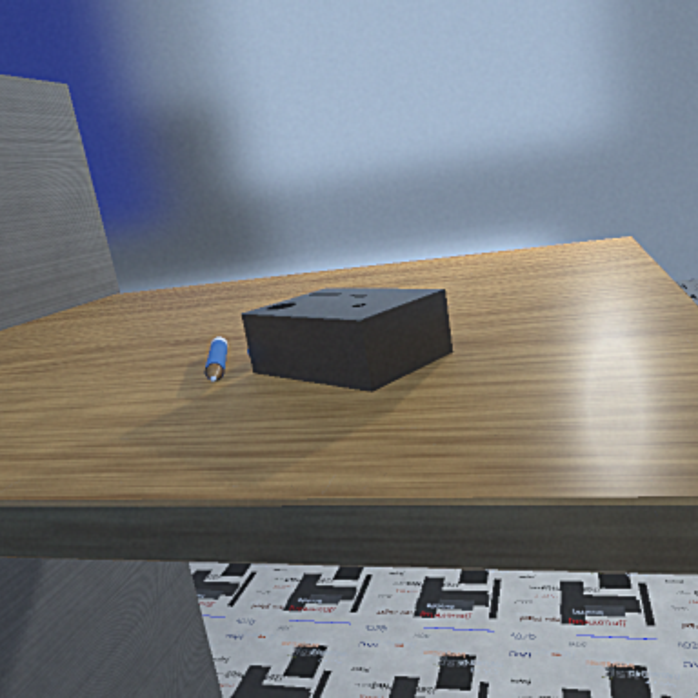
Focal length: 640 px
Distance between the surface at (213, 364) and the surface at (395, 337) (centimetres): 13.4
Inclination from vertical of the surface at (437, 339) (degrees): 0
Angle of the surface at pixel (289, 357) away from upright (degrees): 0
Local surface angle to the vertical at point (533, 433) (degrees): 90
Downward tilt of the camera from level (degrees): 14
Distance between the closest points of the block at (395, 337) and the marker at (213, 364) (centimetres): 1.8
